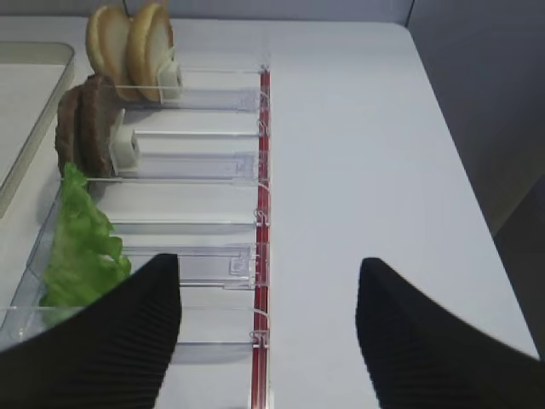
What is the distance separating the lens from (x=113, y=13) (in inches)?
15.96

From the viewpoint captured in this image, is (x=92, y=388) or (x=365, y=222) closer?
(x=92, y=388)

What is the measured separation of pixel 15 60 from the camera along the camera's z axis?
19.95 inches

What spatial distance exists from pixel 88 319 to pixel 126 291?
0.013m

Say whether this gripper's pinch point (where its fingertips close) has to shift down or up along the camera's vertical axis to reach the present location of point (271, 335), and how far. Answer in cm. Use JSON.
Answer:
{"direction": "down", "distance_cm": 7.4}

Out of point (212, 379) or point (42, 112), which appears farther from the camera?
point (42, 112)

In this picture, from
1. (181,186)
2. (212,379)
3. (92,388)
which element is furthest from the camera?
(181,186)

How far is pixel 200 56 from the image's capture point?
0.525m

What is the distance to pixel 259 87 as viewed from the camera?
0.488 metres

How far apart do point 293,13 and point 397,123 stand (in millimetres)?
253

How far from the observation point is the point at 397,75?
0.522m

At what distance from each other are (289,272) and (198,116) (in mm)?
210

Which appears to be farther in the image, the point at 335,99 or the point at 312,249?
the point at 335,99

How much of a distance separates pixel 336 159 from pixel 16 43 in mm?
419

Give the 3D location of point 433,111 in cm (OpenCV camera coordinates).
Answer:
(18.1, -9.2, 47.6)

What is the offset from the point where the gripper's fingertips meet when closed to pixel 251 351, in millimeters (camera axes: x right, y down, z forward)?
(-15, 82, 158)

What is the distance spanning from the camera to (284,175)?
392 mm

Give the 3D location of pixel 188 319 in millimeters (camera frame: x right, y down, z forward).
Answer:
(-61, 90, 294)

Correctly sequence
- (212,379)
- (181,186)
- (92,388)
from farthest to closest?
(181,186) → (212,379) → (92,388)

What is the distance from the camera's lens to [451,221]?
36.6cm

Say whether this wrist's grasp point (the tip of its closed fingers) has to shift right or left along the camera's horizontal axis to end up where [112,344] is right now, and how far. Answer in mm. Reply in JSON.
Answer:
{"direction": "left", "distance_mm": 28}

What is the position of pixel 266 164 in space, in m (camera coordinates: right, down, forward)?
(-0.008, -0.027, 0.401)

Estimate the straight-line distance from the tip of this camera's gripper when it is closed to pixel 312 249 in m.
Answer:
0.218

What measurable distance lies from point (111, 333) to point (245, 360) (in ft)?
0.715

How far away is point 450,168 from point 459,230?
7.8 cm

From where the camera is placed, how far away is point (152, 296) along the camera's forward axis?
0.096 metres

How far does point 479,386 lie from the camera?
0.193ft
